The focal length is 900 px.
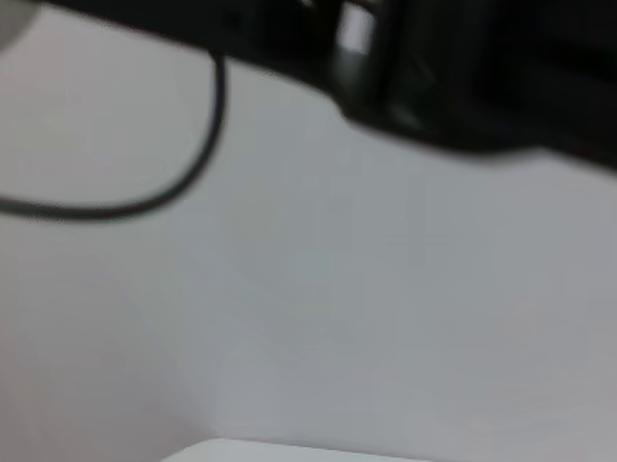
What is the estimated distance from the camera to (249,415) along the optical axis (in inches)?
29.33

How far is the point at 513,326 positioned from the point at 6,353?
603 mm

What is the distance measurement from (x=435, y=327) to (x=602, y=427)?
0.382 feet

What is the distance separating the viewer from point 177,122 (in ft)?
2.197

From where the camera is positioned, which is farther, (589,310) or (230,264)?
(230,264)

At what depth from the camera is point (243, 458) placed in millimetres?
740

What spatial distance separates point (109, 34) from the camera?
681 mm

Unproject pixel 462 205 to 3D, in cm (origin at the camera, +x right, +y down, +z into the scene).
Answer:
(8.8, -1.5, 51.6)

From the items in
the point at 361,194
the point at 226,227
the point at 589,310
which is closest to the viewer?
the point at 589,310

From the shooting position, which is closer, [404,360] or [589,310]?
[589,310]

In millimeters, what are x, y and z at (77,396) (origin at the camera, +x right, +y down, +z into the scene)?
(-225, 161, 877)

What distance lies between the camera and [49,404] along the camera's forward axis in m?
0.906

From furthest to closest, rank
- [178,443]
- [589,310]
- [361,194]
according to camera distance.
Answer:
[178,443]
[361,194]
[589,310]

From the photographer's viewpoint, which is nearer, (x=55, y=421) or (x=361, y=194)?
(x=361, y=194)

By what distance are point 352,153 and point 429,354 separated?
0.141 metres

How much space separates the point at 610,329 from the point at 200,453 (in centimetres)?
42.5

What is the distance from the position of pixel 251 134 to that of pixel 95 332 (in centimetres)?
30.5

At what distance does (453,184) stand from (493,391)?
0.453ft

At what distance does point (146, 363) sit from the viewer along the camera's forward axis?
795 mm

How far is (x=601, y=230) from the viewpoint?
456 millimetres

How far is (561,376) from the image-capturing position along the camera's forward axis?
0.514 metres

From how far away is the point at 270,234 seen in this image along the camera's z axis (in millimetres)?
648

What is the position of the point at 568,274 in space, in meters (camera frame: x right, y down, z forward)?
(0.139, 0.023, 0.481)
